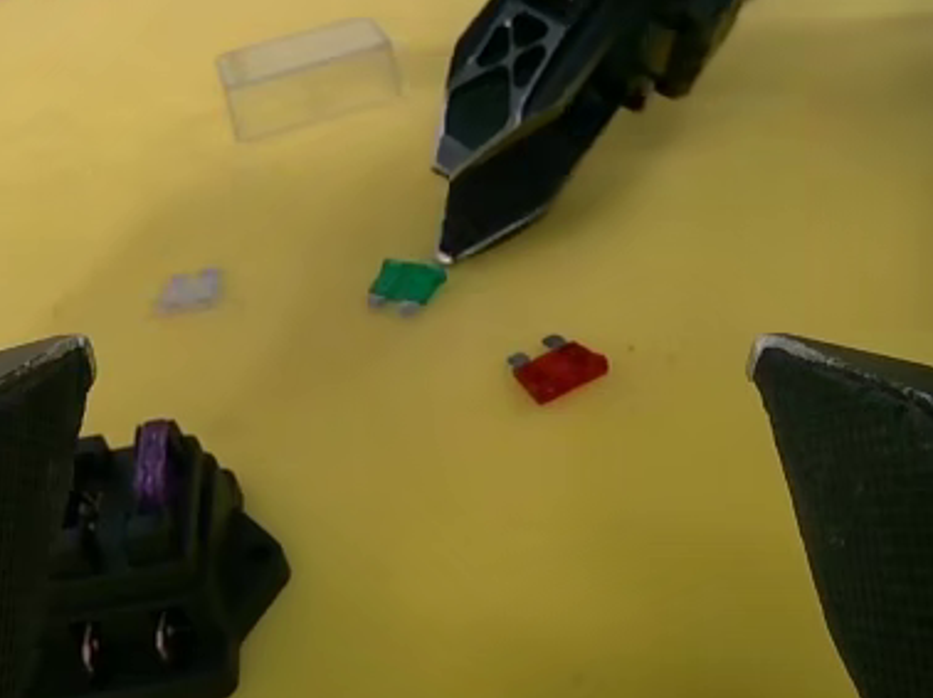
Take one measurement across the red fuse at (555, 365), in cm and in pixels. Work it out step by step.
Physical size ≈ 1.8 cm
Endpoints: (521, 383), (589, 349)
Size in the image = √((589 − 521)² + (383 − 349)²) = 76 px
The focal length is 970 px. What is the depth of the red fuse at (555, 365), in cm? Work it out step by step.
Depth = focal length × physical size / size in the image = 970 × 1.8 / 76 = 23.0 cm
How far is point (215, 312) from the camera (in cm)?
26.9
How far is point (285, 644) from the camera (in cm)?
17.5
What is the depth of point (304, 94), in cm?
37.6
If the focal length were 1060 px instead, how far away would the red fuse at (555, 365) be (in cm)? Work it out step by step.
Depth = focal length × physical size / size in the image = 1060 × 1.8 / 76 = 25.1 cm
